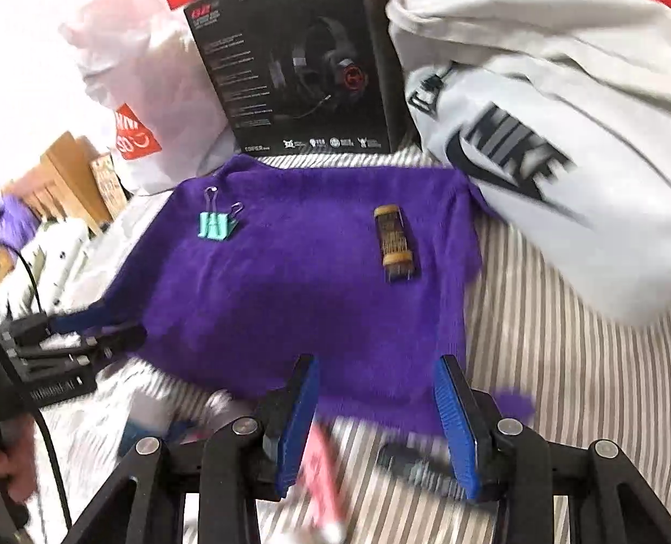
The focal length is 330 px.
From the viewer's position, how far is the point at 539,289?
21.5cm

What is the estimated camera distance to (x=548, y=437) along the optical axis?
0.153m

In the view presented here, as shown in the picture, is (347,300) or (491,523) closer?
(491,523)

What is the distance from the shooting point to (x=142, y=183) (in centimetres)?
43.7

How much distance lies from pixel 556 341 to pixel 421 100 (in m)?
0.235

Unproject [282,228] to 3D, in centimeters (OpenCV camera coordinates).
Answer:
(-5.2, -4.2, 32.1)

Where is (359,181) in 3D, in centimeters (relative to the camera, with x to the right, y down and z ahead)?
(2.1, -8.3, 29.8)

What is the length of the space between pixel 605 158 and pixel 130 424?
0.360 meters

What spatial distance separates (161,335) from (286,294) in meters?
0.132

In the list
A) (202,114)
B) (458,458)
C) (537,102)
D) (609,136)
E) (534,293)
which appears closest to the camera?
(458,458)

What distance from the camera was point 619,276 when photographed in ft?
0.486

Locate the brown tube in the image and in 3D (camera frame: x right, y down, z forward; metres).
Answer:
(395,243), at (0.047, -0.023, 0.259)

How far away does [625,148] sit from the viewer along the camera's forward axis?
121 millimetres

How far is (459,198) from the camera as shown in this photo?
24.2cm

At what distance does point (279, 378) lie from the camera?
22.4 cm

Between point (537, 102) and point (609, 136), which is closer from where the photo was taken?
point (609, 136)

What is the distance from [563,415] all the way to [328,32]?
1.214 ft

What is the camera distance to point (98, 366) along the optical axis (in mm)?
162
